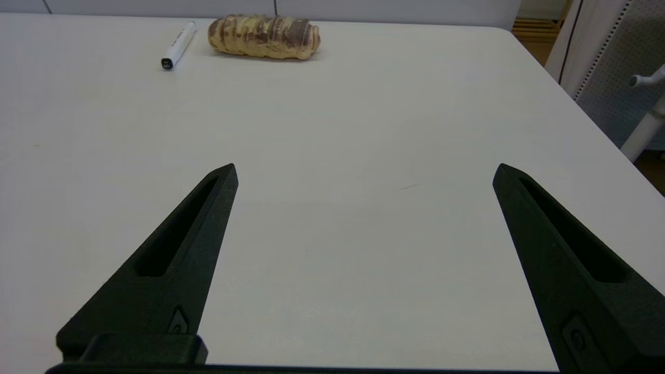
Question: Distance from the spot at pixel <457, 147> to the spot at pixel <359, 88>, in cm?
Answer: 15.0 cm

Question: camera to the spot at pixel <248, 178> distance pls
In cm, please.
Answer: 29.2 cm

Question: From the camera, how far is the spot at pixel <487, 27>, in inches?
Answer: 23.0 in

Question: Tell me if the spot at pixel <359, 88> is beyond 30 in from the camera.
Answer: nope

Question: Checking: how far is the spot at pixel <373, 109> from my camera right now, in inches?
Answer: 14.8 in

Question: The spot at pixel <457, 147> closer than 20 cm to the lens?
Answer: nope

